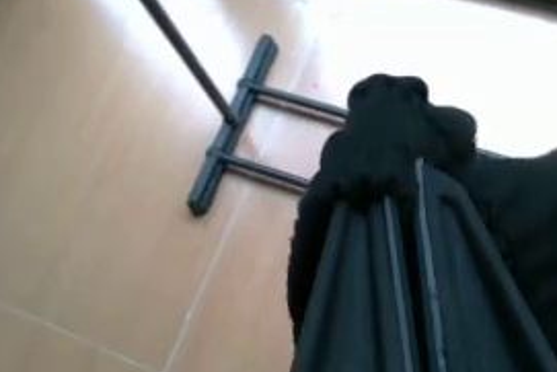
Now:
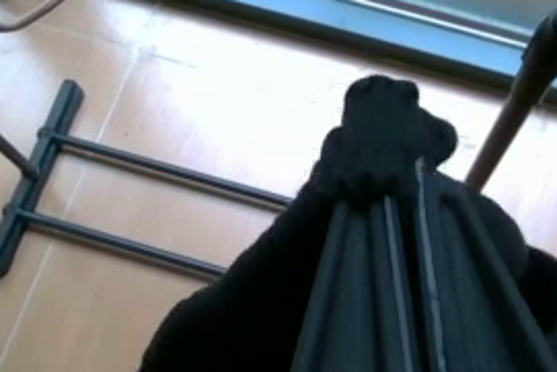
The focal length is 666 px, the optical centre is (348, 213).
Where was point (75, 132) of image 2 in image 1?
[270, 83]
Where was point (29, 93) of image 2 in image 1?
[230, 48]
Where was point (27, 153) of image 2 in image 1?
[229, 100]
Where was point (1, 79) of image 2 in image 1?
[206, 35]
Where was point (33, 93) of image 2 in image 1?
[234, 48]
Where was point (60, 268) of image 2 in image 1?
[255, 207]
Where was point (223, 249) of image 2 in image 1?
hidden
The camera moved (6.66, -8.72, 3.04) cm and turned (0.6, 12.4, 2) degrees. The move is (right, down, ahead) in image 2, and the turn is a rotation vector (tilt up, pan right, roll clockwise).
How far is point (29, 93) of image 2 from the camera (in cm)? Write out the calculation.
Same point in image 1: (230, 48)
Lens distortion: small
Corrected for the turn = (230, 48) rotated by (-0.6, -12.4, -2) degrees = (67, 52)
Parallax in y = 52 − 93 = -41 px
Pixels from centre = 52 − 213 = -161 px
Depth = (focal length × move down − pixels from centre × move ahead) / parallax = (666 × (-8.72) − (-161) × 3.04) / (-41) = (-5807.52 − (-489.44)) / (-41) = -5318.08 / (-41) = 129.7 cm
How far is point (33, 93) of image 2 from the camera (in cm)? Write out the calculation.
Same point in image 1: (234, 48)
Lens distortion: small
Corrected for the turn = (234, 48) rotated by (-0.6, -12.4, -2) degrees = (72, 52)
Parallax in y = 52 − 93 = -41 px
Pixels from centre = 52 − 213 = -161 px
Depth = (focal length × move down − pixels from centre × move ahead) / parallax = (666 × (-8.72) − (-161) × 3.04) / (-41) = (-5807.52 − (-489.44)) / (-41) = -5318.08 / (-41) = 129.7 cm
